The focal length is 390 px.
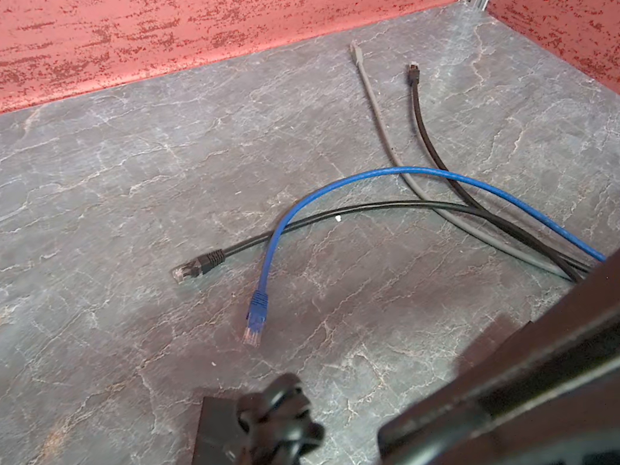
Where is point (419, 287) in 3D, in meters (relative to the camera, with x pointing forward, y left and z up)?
(0.343, -0.089, -0.044)

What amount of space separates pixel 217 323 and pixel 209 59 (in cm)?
37.4

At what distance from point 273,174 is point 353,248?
11.0 centimetres

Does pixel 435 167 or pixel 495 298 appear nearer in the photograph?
pixel 495 298

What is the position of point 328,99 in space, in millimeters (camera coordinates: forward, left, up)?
(491, -19, 151)

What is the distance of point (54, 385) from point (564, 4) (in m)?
0.803

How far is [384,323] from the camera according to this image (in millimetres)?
318

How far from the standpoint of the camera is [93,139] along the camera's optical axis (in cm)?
39.7

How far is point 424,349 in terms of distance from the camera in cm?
31.0

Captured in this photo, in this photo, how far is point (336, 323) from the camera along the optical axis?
1.021 ft

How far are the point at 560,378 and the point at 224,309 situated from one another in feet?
0.826

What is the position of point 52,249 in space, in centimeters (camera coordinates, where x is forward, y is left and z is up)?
(31.3, 22.0, -1.3)

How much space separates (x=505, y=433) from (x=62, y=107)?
0.496 meters

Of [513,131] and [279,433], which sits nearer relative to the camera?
[279,433]

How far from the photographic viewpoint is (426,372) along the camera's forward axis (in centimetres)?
29.9

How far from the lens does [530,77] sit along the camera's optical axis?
0.574m

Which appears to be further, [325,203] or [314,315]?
[325,203]

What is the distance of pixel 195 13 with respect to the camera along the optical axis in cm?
48.5

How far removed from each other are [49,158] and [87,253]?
0.128 metres

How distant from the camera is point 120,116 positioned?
423mm

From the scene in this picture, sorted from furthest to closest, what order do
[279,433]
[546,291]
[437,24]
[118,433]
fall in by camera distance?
1. [437,24]
2. [546,291]
3. [118,433]
4. [279,433]

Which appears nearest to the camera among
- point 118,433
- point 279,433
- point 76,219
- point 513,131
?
point 279,433

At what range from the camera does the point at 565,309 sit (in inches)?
3.44
